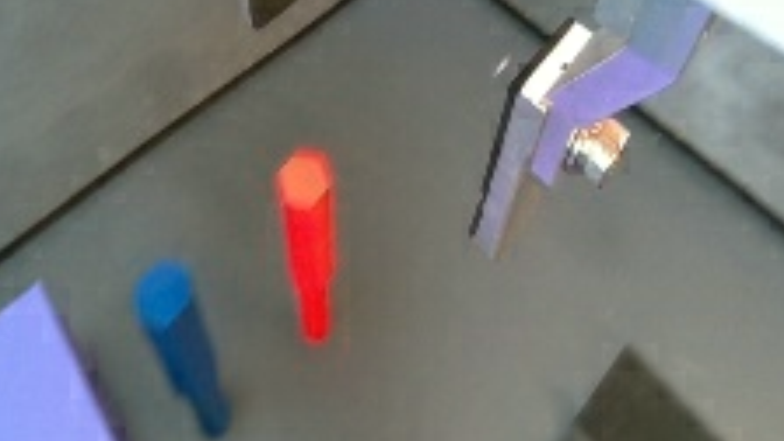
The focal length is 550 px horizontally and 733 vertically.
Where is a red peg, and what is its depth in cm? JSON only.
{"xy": [306, 187], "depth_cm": 22.7}
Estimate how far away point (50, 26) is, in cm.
33.3
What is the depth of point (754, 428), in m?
0.28
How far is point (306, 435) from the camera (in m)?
0.28
